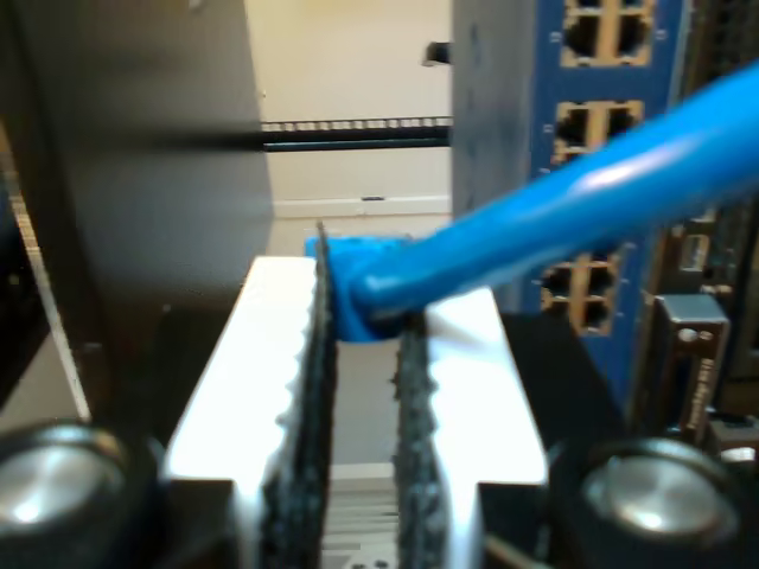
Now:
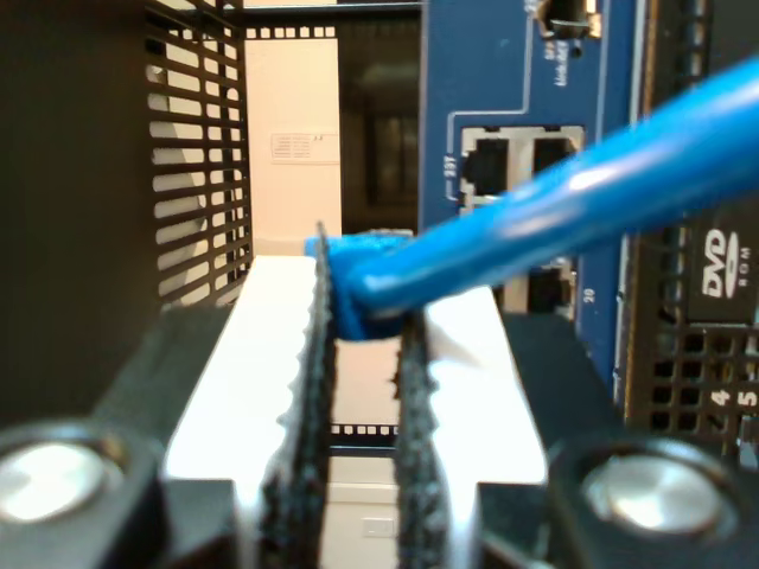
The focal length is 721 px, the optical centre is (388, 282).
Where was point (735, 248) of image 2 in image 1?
out of view
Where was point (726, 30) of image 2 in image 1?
out of view
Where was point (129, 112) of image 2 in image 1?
out of view
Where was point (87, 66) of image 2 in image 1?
out of view
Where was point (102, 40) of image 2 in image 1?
out of view
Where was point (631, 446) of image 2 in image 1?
on the gripper
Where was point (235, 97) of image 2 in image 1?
out of view
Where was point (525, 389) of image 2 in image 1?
on the gripper
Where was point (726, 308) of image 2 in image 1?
out of view
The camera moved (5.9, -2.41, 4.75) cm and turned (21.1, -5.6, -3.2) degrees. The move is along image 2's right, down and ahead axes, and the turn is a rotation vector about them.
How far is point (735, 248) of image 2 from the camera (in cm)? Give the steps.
In image 1: out of view, so can't triangulate
Estimated depth ≈ 14.9 cm
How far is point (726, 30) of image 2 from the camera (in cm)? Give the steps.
In image 1: out of view, so can't triangulate
Estimated depth ≈ 14.2 cm
